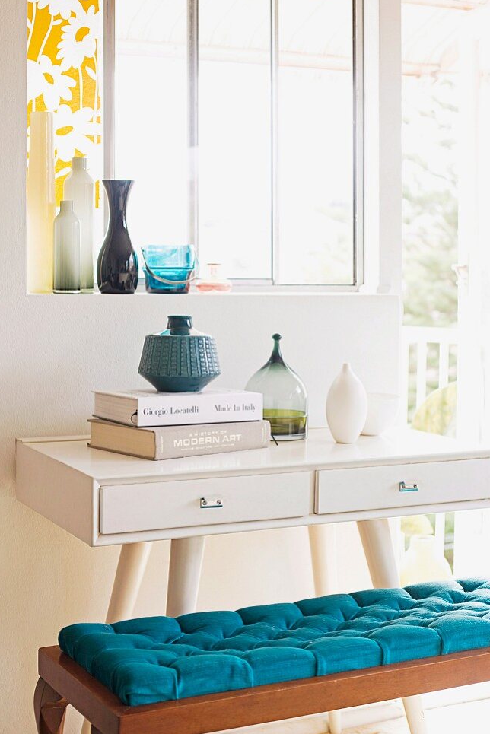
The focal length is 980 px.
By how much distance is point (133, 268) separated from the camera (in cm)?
233

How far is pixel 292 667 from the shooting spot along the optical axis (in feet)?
5.36

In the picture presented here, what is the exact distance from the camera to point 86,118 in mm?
2418

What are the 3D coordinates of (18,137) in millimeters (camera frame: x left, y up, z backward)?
(510, 518, -2197)

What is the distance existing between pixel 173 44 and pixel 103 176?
399 millimetres

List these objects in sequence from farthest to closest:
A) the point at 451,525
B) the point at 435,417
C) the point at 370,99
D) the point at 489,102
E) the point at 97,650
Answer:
the point at 451,525 → the point at 435,417 → the point at 489,102 → the point at 370,99 → the point at 97,650

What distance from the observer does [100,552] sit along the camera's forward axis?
2382mm

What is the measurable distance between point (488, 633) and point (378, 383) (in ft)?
3.14

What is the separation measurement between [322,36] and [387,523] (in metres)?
1.35

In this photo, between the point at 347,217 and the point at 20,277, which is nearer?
the point at 20,277

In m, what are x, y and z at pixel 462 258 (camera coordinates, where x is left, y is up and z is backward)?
(-0.81, 0.40, -3.61)

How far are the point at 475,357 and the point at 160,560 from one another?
67.8 inches

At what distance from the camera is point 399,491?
2092 millimetres

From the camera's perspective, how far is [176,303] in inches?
93.7

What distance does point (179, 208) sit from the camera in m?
2.55

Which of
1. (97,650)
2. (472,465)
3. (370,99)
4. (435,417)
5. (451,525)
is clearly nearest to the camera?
(97,650)

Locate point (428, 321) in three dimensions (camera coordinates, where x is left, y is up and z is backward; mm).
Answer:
(-1964, 488, -10449)

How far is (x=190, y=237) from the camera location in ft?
8.42

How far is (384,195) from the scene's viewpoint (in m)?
2.67

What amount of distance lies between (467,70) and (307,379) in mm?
1732

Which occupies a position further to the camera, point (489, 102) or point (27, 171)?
point (489, 102)

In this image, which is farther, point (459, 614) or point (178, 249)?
point (178, 249)

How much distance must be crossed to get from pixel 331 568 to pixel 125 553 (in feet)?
2.06
